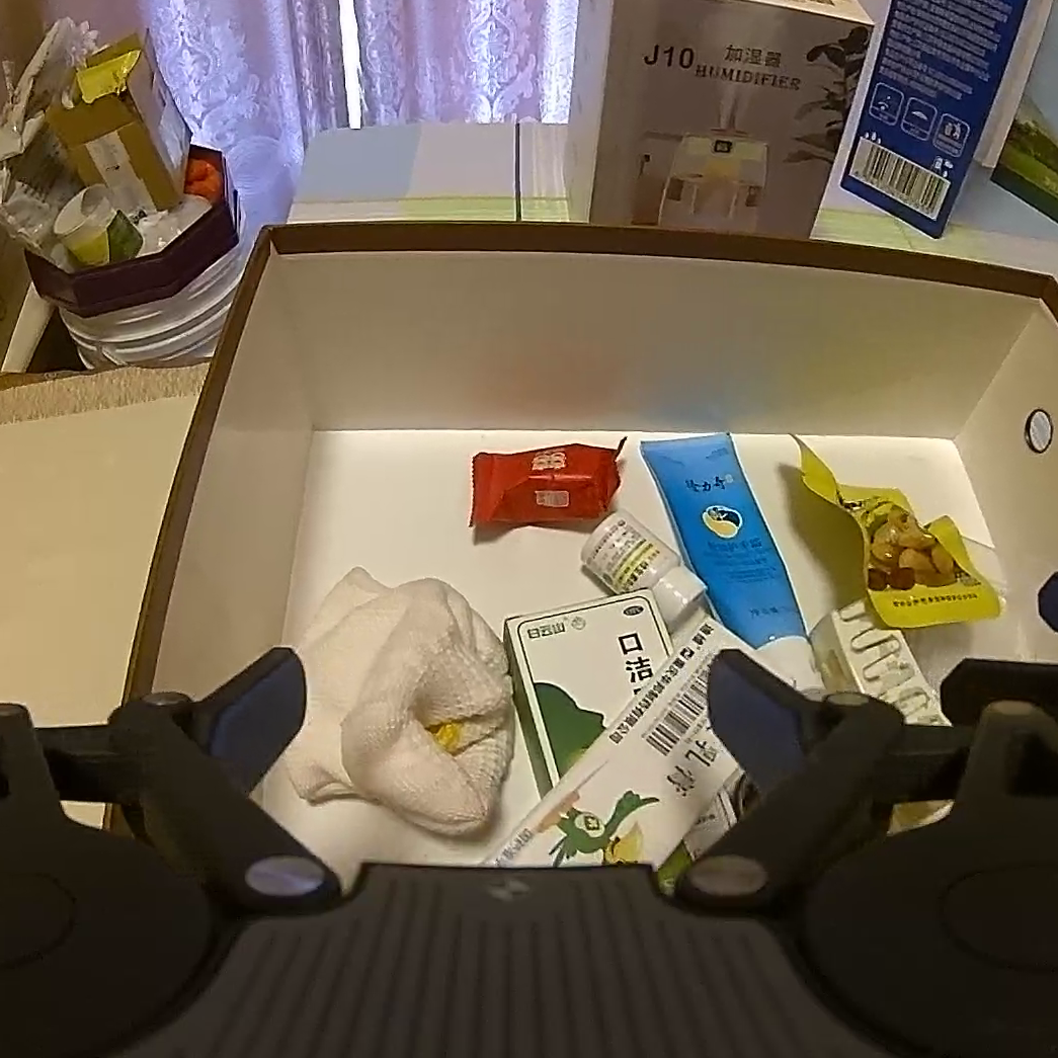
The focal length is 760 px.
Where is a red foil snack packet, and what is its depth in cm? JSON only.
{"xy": [547, 484], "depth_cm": 30.2}
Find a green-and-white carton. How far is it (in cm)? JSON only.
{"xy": [590, 697], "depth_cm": 24.5}
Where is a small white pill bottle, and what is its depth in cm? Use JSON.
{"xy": [636, 565], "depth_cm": 28.2}
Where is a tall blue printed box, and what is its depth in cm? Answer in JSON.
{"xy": [950, 38], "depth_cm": 37.8}
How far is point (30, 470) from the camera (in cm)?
67.3
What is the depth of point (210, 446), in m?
0.208
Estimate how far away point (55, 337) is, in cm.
90.3
